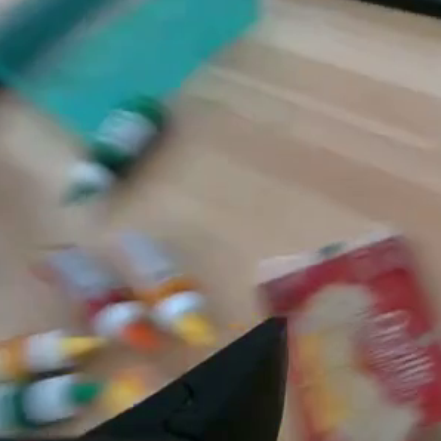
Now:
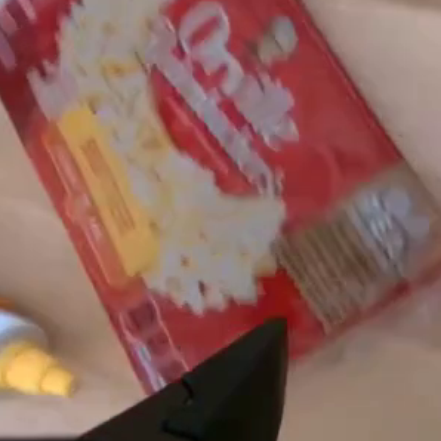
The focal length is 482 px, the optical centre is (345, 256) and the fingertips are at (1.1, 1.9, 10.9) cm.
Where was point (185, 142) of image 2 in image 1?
[367, 370]
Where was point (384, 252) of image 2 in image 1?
out of view
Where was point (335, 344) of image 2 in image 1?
out of view
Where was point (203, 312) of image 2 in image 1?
out of view
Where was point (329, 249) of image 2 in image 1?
[435, 440]
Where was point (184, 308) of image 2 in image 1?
out of view
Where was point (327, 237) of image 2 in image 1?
[435, 434]
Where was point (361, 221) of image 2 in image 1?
out of view
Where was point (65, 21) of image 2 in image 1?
[315, 294]
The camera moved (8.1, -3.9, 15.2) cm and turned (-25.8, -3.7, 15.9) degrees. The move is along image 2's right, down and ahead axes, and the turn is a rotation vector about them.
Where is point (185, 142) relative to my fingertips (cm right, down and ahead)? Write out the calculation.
Same point in image 1: (367, 370)
Lens distortion: small
With the camera's turn undone = (367, 370) rotated by (25.8, 3.7, -15.9) degrees = (399, 137)
Disparity in x = 399 - 185 = 214 px
Pixels from centre = 399 - 345 = 54 px
Depth = (focal length * move right - pixels from centre * move ahead) / disparity = (482 * 8.1 - 54 * 15.2) / 214 = (3904.2 - 820.8) / 214 = 3083.4 / 214 = 14.4 cm
Right of the camera = (x - centre x) * depth / focal length = (185 - 345) * 14.4 / 482 = -4.8 cm
Down from the camera = (y - centre y) * depth / focal length = (142 - 256) * 14.4 / 482 = -3.4 cm
From the fingertips = (right, down, depth) - fingertips = (-4.8, -3.4, 14.4) - (1.1, 1.9, 10.9) = (-5.9, -5.3, 3.5) cm
Between the fingers? no
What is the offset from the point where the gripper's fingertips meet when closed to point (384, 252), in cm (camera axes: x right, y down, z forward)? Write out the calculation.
Same point in image 1: out of view, so can't triangulate
Estimated depth ~ 12.4 cm
Right of the camera = (x - centre x) * depth / focal length = (384 - 345) * 12.4 / 482 = 1.0 cm
Down from the camera = (y - centre y) * depth / focal length = (252 - 256) * 12.4 / 482 = -0.1 cm
From the fingertips = (right, down, depth) - fingertips = (1.0, -0.1, 12.4) - (1.1, 1.9, 10.9) = (-0.1, -2.0, 1.5) cm
Between the fingers? no
